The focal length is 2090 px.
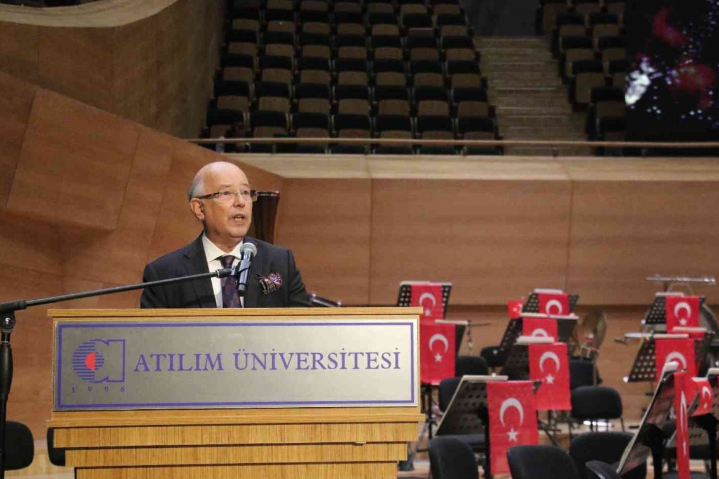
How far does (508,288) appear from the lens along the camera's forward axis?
2251 cm

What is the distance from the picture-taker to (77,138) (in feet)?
43.6

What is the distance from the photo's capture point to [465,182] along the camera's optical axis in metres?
22.5

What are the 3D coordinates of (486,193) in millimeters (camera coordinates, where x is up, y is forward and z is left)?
(496, 22498, -1368)

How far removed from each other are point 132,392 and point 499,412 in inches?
277

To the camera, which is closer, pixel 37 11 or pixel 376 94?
pixel 37 11

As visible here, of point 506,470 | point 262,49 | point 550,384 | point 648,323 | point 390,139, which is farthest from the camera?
point 262,49

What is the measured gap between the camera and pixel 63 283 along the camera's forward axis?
46.6 feet

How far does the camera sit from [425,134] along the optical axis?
23.3 meters

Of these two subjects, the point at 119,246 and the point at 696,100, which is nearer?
the point at 119,246

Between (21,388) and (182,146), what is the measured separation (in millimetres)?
3288

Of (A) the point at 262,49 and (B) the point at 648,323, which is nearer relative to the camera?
(B) the point at 648,323

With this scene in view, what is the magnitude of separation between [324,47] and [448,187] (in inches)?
182

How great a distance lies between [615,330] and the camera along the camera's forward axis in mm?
22682

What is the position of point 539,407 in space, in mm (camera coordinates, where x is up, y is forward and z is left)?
(-1122, 13942, -1200)

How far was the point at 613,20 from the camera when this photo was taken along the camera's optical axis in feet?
93.8

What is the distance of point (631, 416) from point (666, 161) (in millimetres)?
3983

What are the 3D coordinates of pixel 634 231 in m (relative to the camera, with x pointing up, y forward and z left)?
(0.09, 22.59, -2.97)

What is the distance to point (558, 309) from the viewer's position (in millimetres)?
18934

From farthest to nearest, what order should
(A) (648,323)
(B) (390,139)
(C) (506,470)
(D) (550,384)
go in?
(B) (390,139), (A) (648,323), (D) (550,384), (C) (506,470)

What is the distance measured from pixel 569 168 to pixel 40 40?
9.92 meters

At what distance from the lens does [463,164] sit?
22.7 metres

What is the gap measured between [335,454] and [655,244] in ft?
60.2
